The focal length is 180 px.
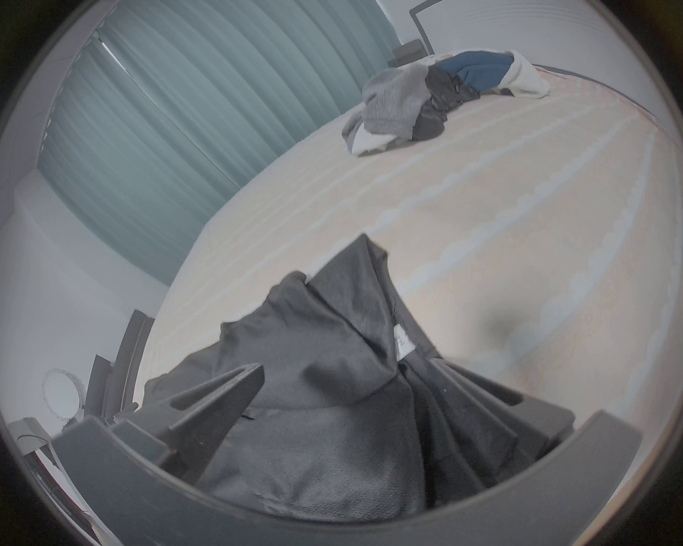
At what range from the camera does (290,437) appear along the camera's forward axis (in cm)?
9.8

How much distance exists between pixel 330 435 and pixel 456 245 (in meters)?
0.159

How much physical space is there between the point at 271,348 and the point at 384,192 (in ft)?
0.686

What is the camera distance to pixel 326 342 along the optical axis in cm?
12.8

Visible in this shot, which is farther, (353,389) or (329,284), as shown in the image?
(329,284)

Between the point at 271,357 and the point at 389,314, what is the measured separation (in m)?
0.107

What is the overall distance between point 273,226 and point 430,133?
0.314 meters

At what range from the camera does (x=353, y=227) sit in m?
0.202

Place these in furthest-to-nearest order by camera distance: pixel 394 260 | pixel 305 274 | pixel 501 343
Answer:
1. pixel 305 274
2. pixel 394 260
3. pixel 501 343

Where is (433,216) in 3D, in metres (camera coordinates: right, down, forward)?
(0.085, -0.053, 0.154)

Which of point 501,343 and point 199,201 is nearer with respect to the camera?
point 501,343

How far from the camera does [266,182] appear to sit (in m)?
0.664

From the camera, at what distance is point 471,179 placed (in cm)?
15.2

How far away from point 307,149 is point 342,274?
2.287ft

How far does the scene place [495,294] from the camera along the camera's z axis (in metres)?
0.096

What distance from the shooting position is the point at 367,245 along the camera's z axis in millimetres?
148

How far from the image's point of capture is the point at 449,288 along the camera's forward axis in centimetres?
11.6

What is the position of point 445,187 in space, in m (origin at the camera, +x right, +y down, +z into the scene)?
(0.108, -0.088, 0.164)

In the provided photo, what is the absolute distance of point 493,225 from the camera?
118 millimetres

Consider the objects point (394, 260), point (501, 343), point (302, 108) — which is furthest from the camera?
point (302, 108)

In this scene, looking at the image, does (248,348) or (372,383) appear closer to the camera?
(372,383)

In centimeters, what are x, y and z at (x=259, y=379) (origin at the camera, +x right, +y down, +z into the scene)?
(-4.4, 5.7, 8.6)

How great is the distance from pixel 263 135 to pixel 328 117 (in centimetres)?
49.2
